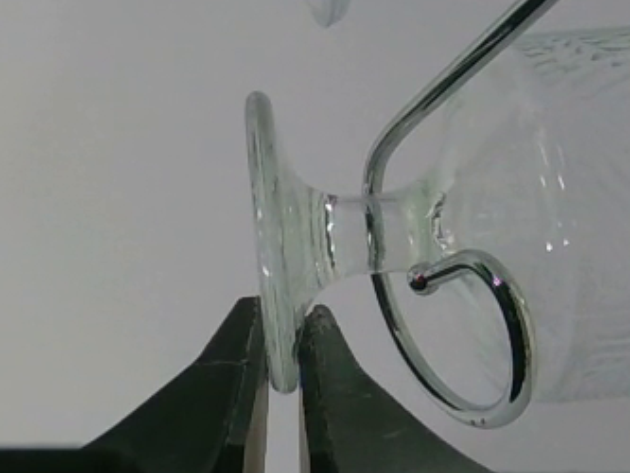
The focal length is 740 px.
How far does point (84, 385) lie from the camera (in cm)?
46.8

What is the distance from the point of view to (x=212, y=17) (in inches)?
16.02

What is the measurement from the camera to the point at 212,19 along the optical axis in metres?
0.407

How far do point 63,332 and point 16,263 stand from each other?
0.171ft

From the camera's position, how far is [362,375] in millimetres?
105

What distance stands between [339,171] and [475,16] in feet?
0.387

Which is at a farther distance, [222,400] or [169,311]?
[169,311]

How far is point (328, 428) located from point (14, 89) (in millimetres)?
375

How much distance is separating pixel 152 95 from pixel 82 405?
20.7 centimetres

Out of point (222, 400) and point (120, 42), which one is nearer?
point (222, 400)

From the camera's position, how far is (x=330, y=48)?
42.1 centimetres

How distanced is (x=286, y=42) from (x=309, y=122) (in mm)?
47

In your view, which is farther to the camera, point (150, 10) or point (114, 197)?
point (114, 197)

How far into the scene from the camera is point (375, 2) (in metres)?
0.416

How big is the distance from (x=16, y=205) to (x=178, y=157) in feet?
0.327

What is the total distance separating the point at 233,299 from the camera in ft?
1.523

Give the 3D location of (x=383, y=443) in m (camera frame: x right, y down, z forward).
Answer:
(0.007, 0.022, 0.080)

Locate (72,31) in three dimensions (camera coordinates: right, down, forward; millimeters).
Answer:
(-134, -113, 398)

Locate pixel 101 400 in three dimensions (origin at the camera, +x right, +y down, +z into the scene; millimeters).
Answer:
(-139, 106, 473)

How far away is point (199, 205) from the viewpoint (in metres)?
0.440

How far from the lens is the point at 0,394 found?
462 mm

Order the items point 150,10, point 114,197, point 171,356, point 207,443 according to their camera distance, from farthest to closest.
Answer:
1. point 171,356
2. point 114,197
3. point 150,10
4. point 207,443

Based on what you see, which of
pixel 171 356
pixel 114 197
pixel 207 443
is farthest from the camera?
pixel 171 356
